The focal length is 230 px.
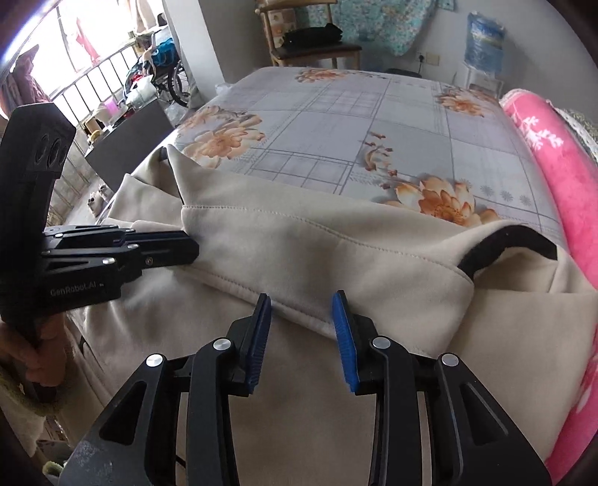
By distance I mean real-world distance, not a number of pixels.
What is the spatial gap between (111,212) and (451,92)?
0.563 m

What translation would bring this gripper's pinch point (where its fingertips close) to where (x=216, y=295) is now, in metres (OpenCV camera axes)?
(-0.058, -0.005, 0.007)

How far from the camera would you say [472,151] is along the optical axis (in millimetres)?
198

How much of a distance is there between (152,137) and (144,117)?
14.1 centimetres

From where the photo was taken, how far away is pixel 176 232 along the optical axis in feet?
0.456

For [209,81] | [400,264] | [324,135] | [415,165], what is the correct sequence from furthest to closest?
[209,81] > [324,135] > [415,165] > [400,264]

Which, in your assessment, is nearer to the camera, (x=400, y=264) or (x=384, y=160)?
(x=400, y=264)

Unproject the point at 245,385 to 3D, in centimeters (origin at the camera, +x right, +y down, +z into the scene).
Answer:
(-1.9, 4.6, 6.3)

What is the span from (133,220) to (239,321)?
19.2 cm

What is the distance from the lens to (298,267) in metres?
0.125

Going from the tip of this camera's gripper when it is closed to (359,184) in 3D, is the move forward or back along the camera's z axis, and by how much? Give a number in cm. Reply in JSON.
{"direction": "forward", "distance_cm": 6.4}

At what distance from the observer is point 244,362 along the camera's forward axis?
0.070 meters

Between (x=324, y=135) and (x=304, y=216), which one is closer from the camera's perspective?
(x=304, y=216)

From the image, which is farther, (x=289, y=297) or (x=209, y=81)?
(x=209, y=81)

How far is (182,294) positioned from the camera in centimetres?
13.9

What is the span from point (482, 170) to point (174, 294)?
0.304 meters

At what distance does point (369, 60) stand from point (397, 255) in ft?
5.464

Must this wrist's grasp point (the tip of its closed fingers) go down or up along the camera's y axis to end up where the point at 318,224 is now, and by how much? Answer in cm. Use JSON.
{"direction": "up", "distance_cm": 4.8}

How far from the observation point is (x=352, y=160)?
212 mm

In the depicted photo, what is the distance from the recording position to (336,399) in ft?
0.329

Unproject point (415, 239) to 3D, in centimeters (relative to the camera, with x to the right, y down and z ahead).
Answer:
(6.7, -0.3, 12.8)

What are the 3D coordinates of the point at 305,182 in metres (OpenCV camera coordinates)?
(0.000, -0.057, 0.203)

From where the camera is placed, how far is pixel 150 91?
35.48 inches

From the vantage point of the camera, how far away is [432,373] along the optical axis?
0.206ft

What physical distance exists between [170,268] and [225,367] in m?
0.116

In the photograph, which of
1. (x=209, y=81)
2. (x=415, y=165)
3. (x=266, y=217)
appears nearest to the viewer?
(x=266, y=217)

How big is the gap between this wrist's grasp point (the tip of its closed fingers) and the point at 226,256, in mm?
58
